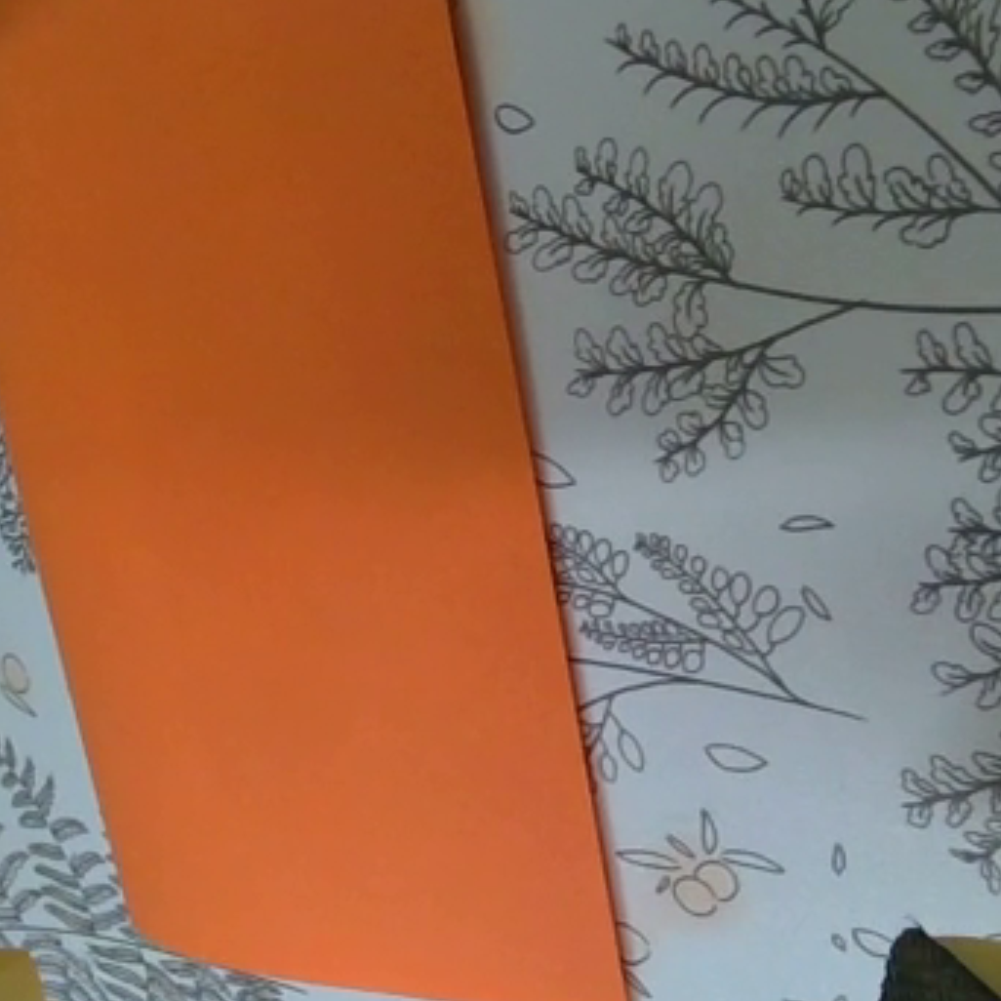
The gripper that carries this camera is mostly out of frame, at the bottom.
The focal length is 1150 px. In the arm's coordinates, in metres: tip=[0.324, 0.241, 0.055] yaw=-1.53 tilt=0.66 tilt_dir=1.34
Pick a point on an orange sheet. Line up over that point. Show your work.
Orange sheet: pixel (188, 62)
Spot straight below the gripper: (699, 794)
Error right in the image ≈ -0.069 m
Error up in the image ≈ 0.081 m
Image right, in the arm's axes = (cos(yaw), sin(yaw)) = (cos(-1.53), sin(-1.53)) = (0.041, -0.999)
Image up, in the arm's axes = (-sin(yaw), cos(yaw)) = (0.999, 0.041)
Move = error right × image right + error up × image up = -0.069 × (0.041, -0.999) + 0.081 × (0.999, 0.041) = (0.078, 0.072) m
Target = tip + move = (0.324, 0.241) + (0.078, 0.072) = (0.402, 0.313) m
Distance to move = √(0.078² + 0.072²) = 0.106 m
Lined up before moving (within 0.02 m)? 0.106 ≥ 0.02, so no
